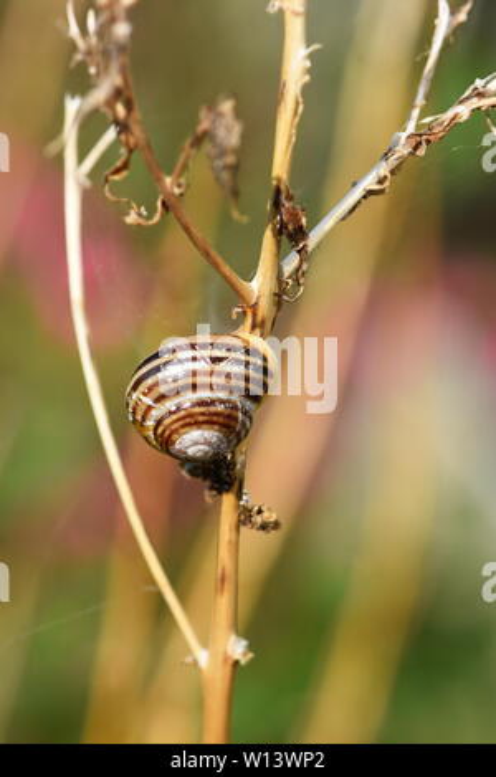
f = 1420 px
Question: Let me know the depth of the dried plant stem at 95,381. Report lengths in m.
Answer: 0.186 m

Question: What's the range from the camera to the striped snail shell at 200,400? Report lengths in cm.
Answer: 20.0 cm

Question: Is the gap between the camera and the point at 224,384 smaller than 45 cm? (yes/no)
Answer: yes

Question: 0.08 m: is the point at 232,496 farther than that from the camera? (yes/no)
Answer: yes

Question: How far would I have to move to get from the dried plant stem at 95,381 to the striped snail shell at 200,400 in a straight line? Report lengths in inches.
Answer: 0.8 in

